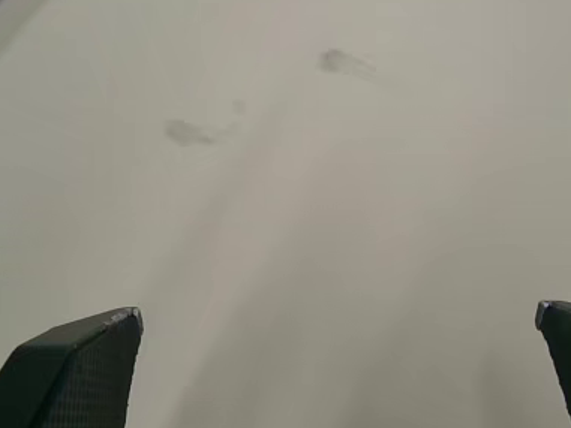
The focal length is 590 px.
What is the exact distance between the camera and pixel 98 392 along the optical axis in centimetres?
7.8

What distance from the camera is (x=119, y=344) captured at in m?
0.089

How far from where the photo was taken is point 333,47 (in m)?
0.189

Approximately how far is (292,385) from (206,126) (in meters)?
0.084

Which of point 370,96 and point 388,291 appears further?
point 370,96

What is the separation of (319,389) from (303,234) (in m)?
0.042

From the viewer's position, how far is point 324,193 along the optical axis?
16.5cm

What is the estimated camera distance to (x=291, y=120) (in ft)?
0.585

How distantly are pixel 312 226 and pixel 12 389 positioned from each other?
104 millimetres

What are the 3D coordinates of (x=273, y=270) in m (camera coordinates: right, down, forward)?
(-0.003, 0.015, 0.156)

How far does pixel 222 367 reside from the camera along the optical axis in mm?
145

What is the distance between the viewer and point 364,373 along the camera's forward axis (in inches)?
5.44

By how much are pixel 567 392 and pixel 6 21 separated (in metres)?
0.219

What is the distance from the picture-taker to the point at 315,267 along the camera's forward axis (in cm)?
15.4

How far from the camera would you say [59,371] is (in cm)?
6.8

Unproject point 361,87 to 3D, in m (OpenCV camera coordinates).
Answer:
(0.022, -0.037, 0.180)

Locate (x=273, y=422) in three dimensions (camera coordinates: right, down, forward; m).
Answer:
(-0.003, 0.050, 0.136)

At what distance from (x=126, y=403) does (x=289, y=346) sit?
61mm
